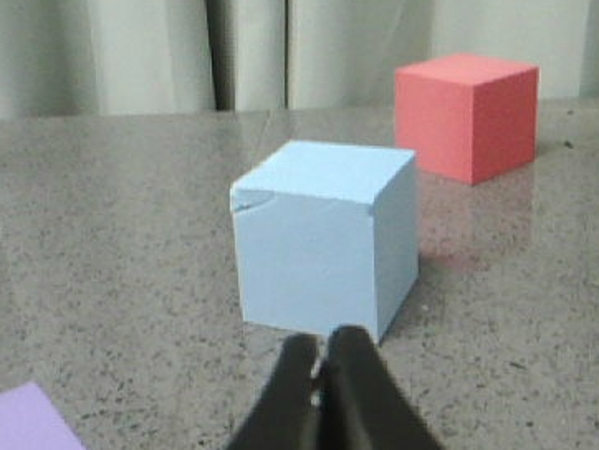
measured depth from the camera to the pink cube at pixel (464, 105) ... 18.1 in
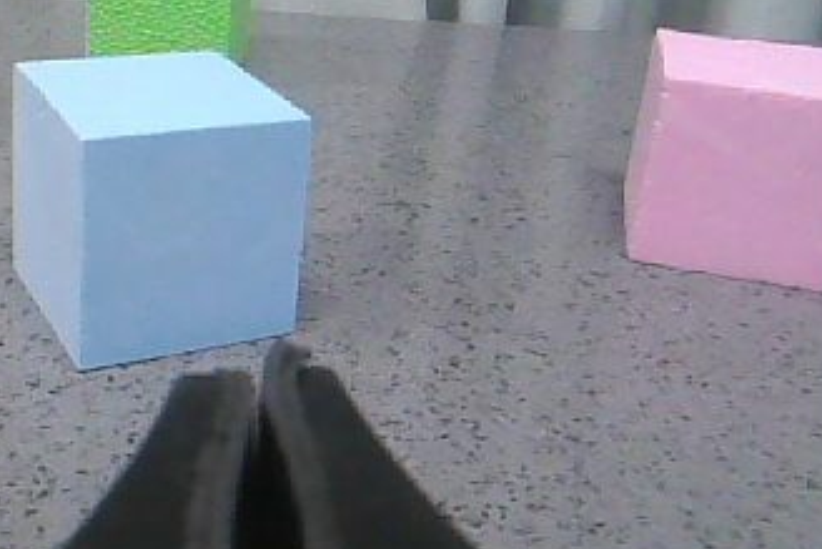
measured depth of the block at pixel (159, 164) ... 11.3 in
